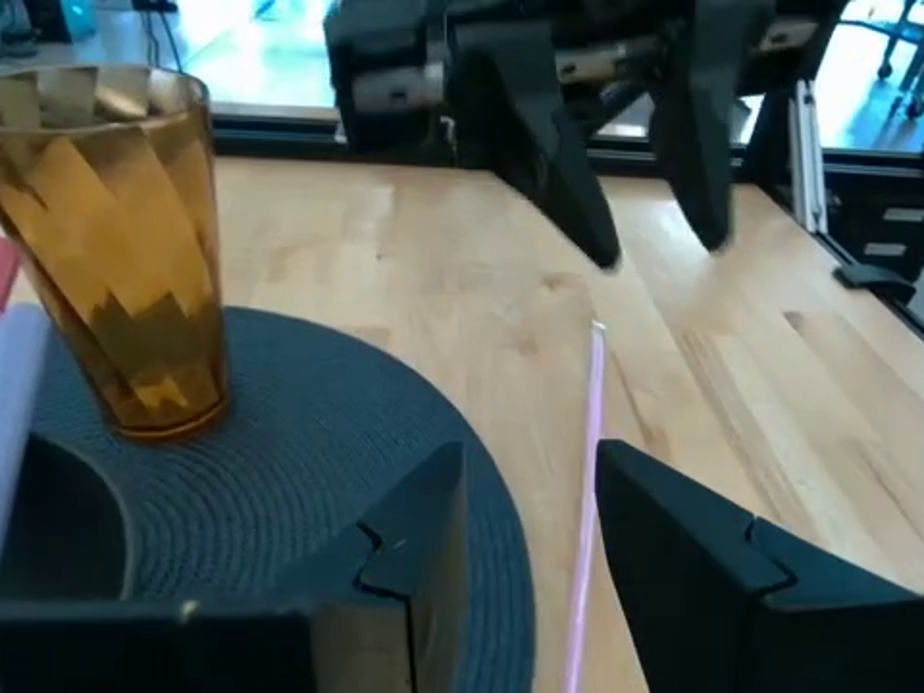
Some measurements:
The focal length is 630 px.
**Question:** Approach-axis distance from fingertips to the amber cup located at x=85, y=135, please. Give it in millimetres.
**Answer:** 125 mm.

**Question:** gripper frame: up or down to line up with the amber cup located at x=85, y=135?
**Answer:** Up.

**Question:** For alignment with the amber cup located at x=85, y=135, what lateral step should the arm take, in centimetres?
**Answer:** Left 14.1 cm.

